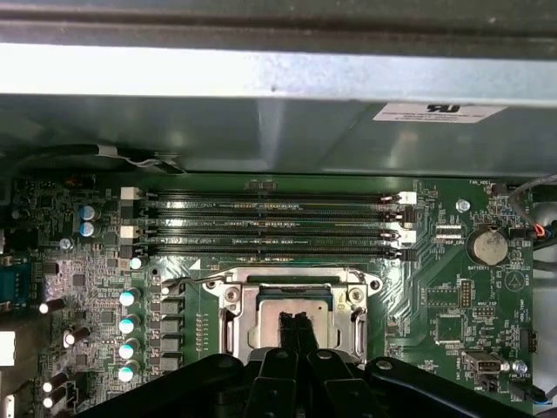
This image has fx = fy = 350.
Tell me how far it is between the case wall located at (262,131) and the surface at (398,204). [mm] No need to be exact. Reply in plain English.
distance from the case wall located at (262,131) to the surface at (398,204) is roughly 102 millimeters

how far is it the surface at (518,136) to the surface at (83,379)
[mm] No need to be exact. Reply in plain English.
The surface at (83,379) lies at a distance from the surface at (518,136) of about 239 millimeters.

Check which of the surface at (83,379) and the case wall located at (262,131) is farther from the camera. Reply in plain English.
Measured from the camera, the farther of the surface at (83,379) and the case wall located at (262,131) is the surface at (83,379).

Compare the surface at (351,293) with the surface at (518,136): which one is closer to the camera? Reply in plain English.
Looking at the surface at (351,293) and the surface at (518,136), what sits nearer the lens is the surface at (518,136).

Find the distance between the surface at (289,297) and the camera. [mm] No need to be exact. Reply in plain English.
From the lens, the surface at (289,297) is about 194 millimeters away.

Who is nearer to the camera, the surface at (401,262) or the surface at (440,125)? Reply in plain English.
Comparing the surface at (401,262) with the surface at (440,125), the nearer to the camera is the surface at (440,125).

